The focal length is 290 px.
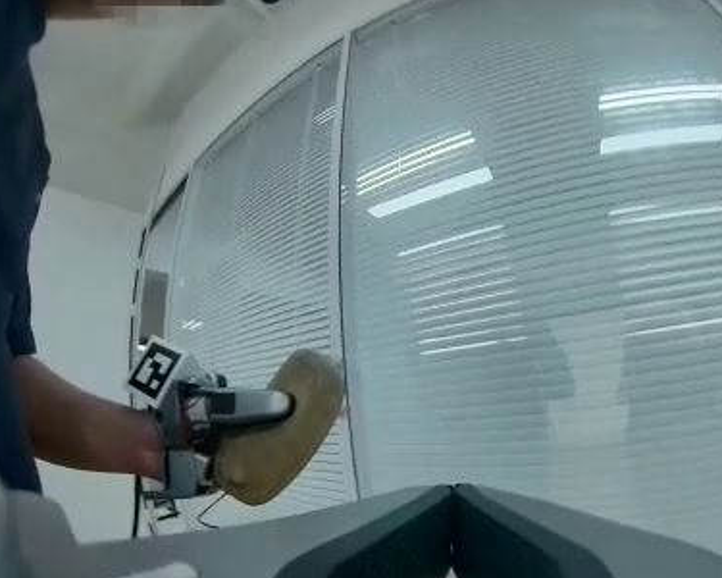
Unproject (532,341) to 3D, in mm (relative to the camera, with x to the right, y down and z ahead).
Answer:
(278, 82, 412)

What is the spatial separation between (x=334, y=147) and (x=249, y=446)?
2.703 feet

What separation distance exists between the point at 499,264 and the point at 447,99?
46.7 centimetres

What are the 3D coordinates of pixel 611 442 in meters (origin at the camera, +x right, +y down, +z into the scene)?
(0.370, 0.227, 0.288)

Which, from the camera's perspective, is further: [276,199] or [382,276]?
[276,199]

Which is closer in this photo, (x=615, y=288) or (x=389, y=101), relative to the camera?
(x=615, y=288)

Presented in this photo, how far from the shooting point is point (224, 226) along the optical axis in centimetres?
126.3

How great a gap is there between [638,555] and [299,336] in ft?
2.59

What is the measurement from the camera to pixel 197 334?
1.23m

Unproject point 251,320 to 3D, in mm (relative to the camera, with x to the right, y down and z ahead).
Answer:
(-354, 94, 956)

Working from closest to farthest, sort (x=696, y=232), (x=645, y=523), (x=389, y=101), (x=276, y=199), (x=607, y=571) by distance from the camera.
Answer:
1. (x=607, y=571)
2. (x=645, y=523)
3. (x=696, y=232)
4. (x=389, y=101)
5. (x=276, y=199)

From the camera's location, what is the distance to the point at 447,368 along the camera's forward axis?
1.631 feet

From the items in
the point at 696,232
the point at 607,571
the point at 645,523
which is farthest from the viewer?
the point at 696,232

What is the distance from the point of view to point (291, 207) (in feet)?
3.11

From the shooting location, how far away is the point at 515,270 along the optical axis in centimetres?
46.1

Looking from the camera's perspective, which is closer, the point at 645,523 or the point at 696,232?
the point at 645,523

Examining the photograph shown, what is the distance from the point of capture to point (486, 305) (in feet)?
1.57

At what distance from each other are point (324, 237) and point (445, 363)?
475 mm

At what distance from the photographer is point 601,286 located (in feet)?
1.18

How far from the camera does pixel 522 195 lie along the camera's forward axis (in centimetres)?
48.5

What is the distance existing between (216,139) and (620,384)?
203.6 cm

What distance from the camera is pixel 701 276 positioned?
0.25 m

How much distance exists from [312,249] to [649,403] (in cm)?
82.9
